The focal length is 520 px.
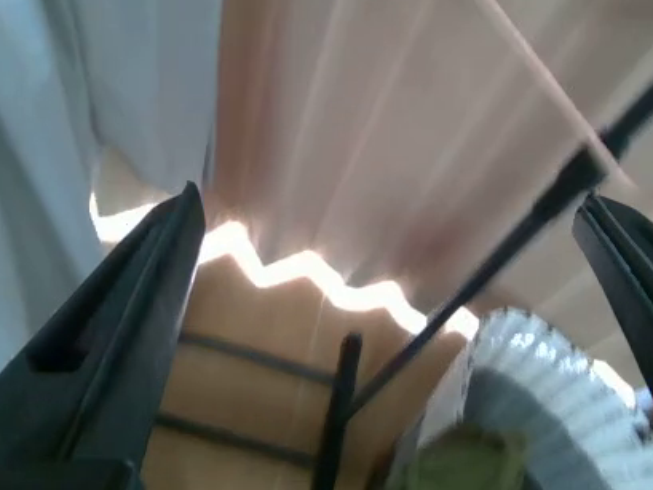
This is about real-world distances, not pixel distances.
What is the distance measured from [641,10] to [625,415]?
1.633 feet

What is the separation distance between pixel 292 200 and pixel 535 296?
0.523 meters

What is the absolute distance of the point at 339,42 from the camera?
630 millimetres

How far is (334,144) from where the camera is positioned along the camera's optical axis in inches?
30.43

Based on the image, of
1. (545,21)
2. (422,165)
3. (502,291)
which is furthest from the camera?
(502,291)

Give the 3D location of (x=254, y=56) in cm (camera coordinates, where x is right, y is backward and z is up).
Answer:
(-9.3, -67.3, 24.7)

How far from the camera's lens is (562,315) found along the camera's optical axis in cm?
104.2

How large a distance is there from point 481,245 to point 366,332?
310 millimetres

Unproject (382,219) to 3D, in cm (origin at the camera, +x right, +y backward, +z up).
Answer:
(10.0, -89.6, 4.5)

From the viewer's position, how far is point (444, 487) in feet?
1.726

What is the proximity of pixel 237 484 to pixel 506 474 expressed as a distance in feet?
1.701

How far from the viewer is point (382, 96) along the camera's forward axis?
0.688 metres

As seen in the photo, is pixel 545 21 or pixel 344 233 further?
pixel 344 233

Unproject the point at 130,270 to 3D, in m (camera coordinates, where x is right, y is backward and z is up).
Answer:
(-0.046, -0.123, -0.006)

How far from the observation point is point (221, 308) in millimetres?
1013

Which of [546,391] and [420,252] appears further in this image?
[420,252]

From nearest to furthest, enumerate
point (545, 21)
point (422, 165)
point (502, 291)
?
point (545, 21)
point (422, 165)
point (502, 291)

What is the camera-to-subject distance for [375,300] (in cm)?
110.2

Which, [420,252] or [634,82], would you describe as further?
[420,252]

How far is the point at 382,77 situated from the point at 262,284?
0.533 m

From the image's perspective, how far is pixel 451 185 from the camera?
797 mm

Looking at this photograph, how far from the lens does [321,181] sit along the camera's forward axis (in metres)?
0.842

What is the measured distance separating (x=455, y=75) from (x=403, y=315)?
0.589 m
